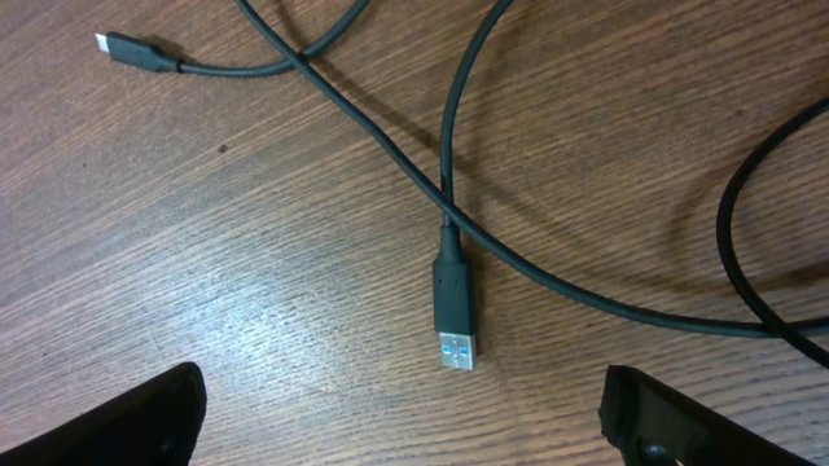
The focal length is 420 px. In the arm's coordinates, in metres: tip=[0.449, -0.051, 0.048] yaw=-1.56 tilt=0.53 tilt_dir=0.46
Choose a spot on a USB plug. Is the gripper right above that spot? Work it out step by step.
USB plug: pixel (454, 285)
Spot straight below the gripper: (447, 340)
Gap right in the image ≈ 0.002 m
Gap up in the image ≈ 0.019 m
Image right, in the arm's axes = (cos(yaw), sin(yaw)) = (cos(-1.56), sin(-1.56)) = (0.011, -1.000)
Image up, in the arm's axes = (-sin(yaw), cos(yaw)) = (1.000, 0.011)
Move = gap right * image right + gap up * image up = 0.002 * (0.011, -1.000) + 0.019 * (1.000, 0.011) = (0.019, -0.002) m
New position = tip + move = (0.449, -0.051) + (0.019, -0.002) = (0.468, -0.053) m
Distance to move = sqrt(0.019^2 + (-0.002)^2) = 0.019 m
Lined up (within 0.02 m)? 0.019 < 0.02, so yes
